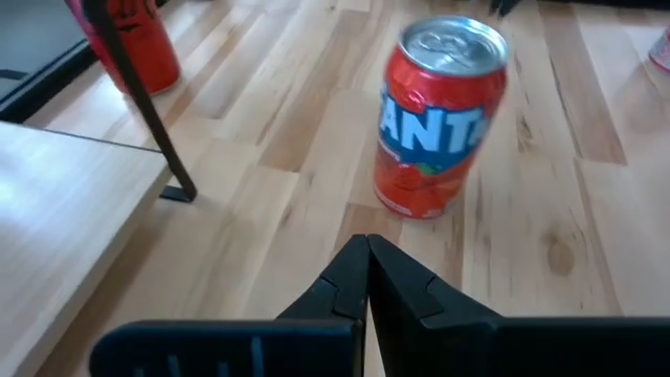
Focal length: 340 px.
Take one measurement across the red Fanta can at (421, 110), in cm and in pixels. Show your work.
True size: about 6.3 cm
Opposite edges: (381, 93), (484, 137)
Size in pixels = sqrt((484 - 381)^2 + (137 - 93)^2) = 112 px
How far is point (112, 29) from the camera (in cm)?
16.3
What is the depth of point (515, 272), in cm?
22.6
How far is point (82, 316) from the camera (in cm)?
21.0
